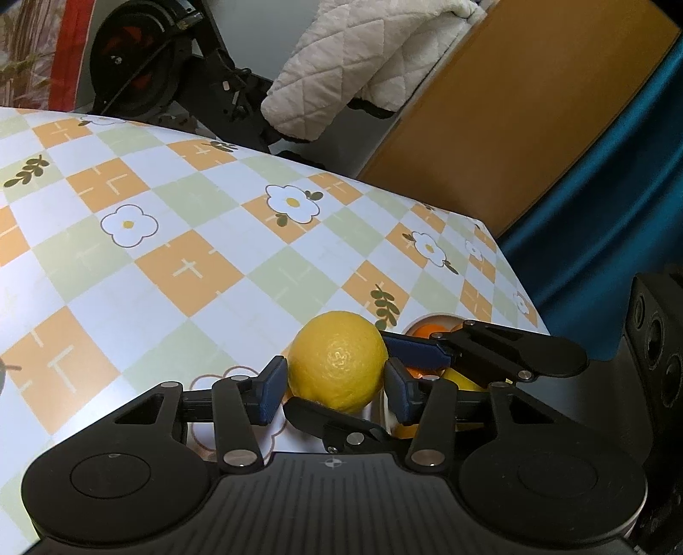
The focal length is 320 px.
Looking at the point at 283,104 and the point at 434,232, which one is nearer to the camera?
the point at 434,232

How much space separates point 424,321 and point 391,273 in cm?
7.7

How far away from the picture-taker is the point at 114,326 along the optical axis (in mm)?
146

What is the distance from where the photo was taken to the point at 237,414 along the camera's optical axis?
77mm

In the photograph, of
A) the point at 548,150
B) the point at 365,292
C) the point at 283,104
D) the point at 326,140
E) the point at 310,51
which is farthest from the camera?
the point at 326,140

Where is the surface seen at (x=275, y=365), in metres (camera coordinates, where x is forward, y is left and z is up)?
(0.133, 0.026, -0.034)

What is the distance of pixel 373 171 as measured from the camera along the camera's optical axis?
1.909ft

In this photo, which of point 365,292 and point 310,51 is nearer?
point 365,292

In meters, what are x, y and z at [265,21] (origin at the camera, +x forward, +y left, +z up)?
(0.820, 0.250, 0.957)

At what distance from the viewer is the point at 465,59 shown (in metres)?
0.394

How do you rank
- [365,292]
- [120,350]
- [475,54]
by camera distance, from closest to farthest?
[120,350]
[365,292]
[475,54]

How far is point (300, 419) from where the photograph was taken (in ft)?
0.446

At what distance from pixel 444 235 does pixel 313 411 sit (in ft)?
1.191

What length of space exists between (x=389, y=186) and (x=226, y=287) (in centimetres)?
47.5

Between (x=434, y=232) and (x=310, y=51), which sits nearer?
(x=434, y=232)

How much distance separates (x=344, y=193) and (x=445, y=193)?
31.0 centimetres

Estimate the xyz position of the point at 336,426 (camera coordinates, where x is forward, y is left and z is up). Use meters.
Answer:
(0.122, -0.001, -0.057)

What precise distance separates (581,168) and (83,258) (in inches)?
28.96

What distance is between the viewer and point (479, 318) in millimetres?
344

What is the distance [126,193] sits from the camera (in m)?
0.199

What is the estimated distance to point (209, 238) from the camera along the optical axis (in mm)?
218

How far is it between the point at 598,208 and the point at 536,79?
27.9 cm

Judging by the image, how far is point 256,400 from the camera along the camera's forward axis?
0.101 metres
